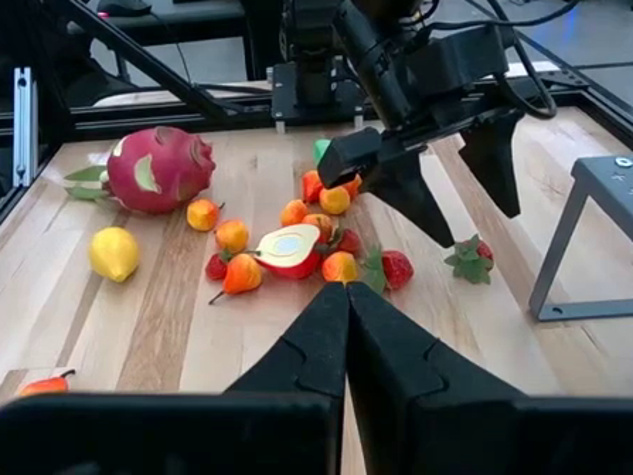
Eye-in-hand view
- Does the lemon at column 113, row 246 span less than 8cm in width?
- Yes
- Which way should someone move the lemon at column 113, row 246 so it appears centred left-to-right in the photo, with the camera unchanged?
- Right
